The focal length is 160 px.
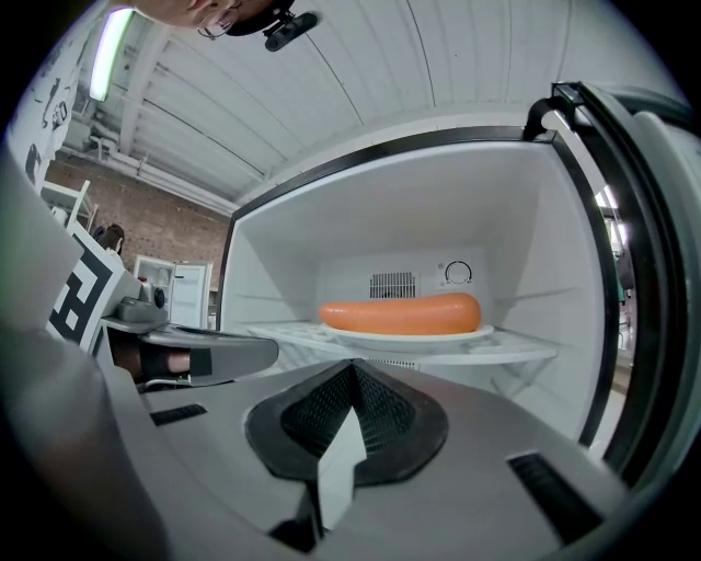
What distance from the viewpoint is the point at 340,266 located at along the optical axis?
0.36 m

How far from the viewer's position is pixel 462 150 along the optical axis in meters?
0.10

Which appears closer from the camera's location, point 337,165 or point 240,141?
point 337,165

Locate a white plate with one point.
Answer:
(408, 341)

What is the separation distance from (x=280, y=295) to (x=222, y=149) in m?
2.46

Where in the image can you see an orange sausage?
[400,313]

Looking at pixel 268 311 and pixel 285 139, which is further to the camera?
pixel 285 139

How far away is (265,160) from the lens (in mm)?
1705

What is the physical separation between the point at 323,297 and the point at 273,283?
4.71 inches

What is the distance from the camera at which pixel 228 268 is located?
21.0 cm

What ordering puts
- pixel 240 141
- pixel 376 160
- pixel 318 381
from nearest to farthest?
pixel 318 381, pixel 376 160, pixel 240 141

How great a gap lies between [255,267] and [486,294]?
388mm

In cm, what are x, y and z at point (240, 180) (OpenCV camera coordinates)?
(-165.3, -147.1, 193.8)

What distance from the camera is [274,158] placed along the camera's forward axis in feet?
5.54

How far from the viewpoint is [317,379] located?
79 mm

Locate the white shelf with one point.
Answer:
(515, 352)

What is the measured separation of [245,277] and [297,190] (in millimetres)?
159

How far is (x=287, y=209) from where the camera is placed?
186mm

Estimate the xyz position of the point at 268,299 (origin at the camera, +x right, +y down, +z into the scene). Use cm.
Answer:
(-14.6, 3.4, 26.9)

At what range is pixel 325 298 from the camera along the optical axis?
0.36m
